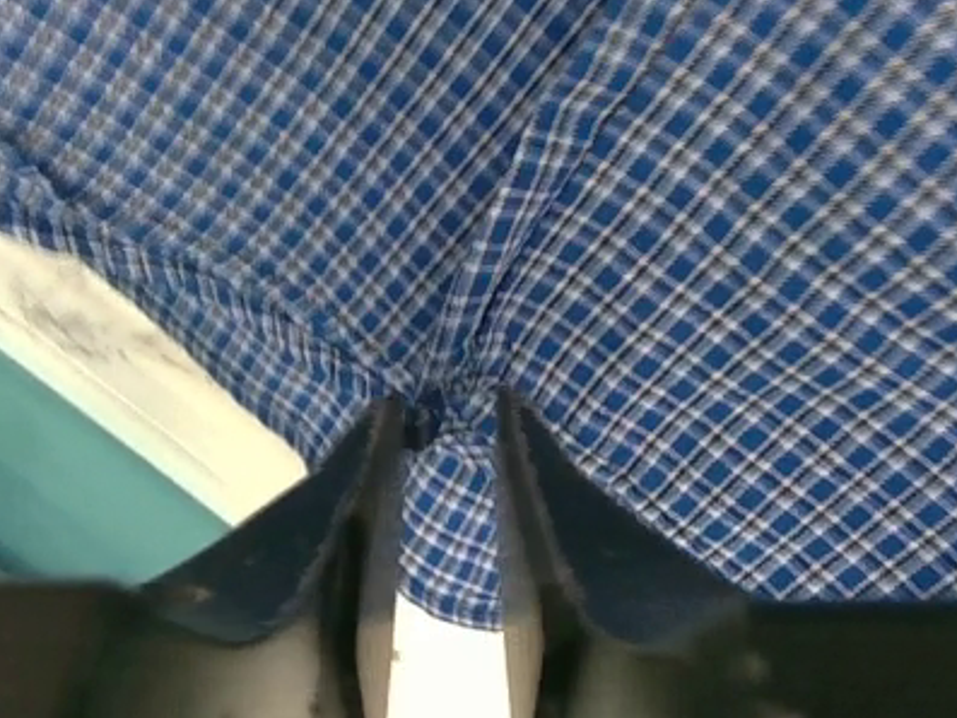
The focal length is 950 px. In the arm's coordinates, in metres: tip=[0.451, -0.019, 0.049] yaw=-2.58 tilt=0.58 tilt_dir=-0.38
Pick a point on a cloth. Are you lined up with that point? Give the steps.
Cloth: pixel (719, 83)
Going straight down, the gripper lands at: (489, 358)
Offset right in the image ≈ 0.034 m
Offset up in the image ≈ 0.050 m
Image right, in the arm's axes = (cos(yaw), sin(yaw)) = (cos(-2.58), sin(-2.58)) = (-0.846, -0.533)
Image up, in the arm's axes = (-sin(yaw), cos(yaw)) = (0.533, -0.846)
Move = offset right · image right + offset up · image up = 0.034 · (-0.846, -0.533) + 0.050 · (0.533, -0.846) = (-0.002, -0.060) m
New position = tip + move = (0.451, -0.019) + (-0.002, -0.060) = (0.449, -0.079) m
Length of the move = √((-0.002)² + (-0.060)²) = 0.060 m
Lined up (within 0.02 m)? 0.060 ≥ 0.02, so no
